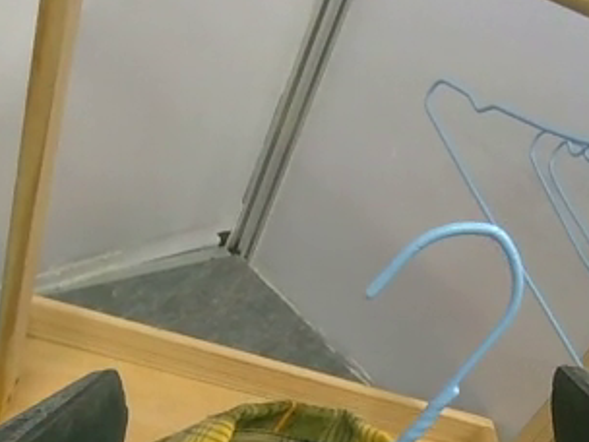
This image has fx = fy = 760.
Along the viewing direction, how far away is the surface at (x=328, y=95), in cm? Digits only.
100.6

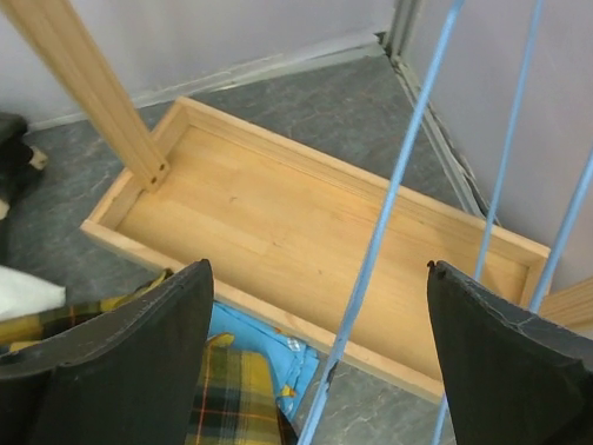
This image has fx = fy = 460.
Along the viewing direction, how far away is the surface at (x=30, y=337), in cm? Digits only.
50.9

